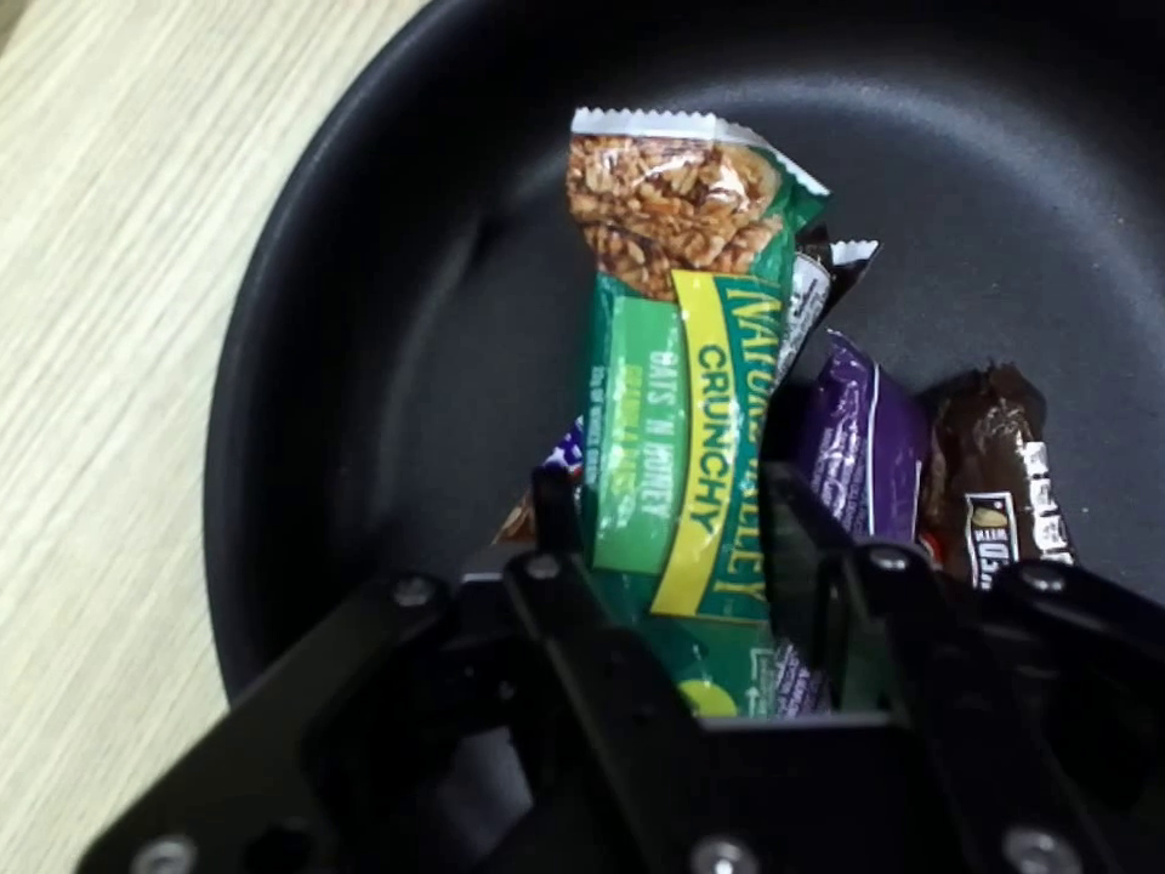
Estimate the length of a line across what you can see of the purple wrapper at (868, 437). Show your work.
True span ≈ 2.9 cm
Edge pixels: (802, 428), (926, 445)
Apparent span = √((926 − 802)² + (445 − 428)²) = 125 px
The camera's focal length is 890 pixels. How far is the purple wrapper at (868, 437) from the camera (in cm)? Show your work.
Distance from the camera = focal length × true span ÷ apparent span = 890 × 2.9 ÷ 125 = 20.6 cm
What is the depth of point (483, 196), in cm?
23.4
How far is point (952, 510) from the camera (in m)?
0.206
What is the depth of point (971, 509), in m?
0.203
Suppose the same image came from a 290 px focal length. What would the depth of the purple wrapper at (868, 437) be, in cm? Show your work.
Distance from the camera = focal length × true span ÷ apparent span = 290 × 2.9 ÷ 125 = 6.7 cm
